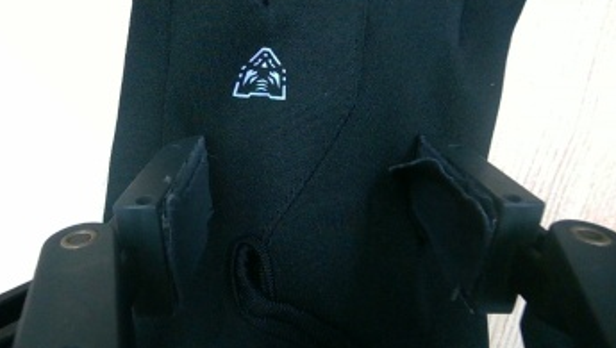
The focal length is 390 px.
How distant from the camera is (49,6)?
10.4 centimetres

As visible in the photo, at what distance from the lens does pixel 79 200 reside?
0.337 ft

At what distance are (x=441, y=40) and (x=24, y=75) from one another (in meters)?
0.11

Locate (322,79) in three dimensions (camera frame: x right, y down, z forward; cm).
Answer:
(0.3, -2.3, 9.6)

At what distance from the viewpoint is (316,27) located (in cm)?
9.6

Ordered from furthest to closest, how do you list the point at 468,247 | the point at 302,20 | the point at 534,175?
the point at 534,175 → the point at 302,20 → the point at 468,247

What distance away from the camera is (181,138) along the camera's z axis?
0.09 m

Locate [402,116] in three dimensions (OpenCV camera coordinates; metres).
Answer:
(0.024, -0.015, 0.100)

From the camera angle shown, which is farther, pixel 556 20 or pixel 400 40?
pixel 556 20

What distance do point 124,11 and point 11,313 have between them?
0.273 feet

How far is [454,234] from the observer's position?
80mm

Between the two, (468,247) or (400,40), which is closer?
(468,247)

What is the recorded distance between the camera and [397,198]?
0.326 ft

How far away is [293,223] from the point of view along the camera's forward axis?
0.09 meters

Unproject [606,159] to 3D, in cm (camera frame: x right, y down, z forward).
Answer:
(9.6, -0.5, 13.0)

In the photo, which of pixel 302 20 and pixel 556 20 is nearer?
pixel 302 20

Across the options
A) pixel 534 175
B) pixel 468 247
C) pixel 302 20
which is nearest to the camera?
pixel 468 247

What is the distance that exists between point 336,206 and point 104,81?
7.3 cm

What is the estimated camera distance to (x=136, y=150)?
0.10 metres

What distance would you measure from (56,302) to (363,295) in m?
0.07

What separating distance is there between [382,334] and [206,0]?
0.309ft

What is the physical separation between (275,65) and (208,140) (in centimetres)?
2.5

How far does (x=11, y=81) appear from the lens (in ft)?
0.33
